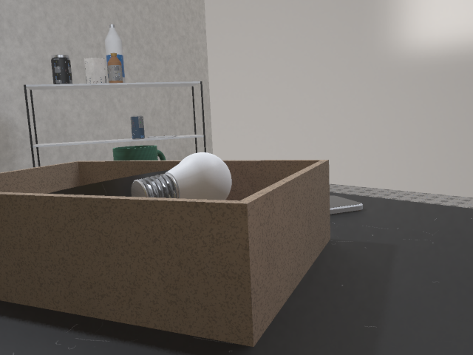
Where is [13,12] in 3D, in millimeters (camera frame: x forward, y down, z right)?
(3043, -1183, -1596)

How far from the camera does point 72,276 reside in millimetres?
262

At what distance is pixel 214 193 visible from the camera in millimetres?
316

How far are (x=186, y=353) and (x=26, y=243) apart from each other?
0.134 m

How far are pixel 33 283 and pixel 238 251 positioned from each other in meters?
0.151

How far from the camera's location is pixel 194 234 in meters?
0.223

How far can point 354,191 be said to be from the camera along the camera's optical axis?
5.224 m

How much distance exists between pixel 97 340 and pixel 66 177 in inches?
11.53

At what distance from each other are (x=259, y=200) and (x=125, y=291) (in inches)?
3.81

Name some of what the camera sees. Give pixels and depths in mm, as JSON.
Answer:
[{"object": "bulb", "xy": [188, 180], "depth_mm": 309}]

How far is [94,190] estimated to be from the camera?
32.2cm

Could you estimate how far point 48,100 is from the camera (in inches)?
130.75

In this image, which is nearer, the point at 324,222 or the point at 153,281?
the point at 153,281

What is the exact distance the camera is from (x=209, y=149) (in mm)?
5590

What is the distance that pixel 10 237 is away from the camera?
28.0cm

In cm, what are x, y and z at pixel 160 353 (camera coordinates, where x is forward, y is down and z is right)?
(21.7, 9.0, -3.9)

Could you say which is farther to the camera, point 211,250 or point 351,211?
point 351,211

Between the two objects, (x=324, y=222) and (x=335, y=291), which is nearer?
(x=335, y=291)
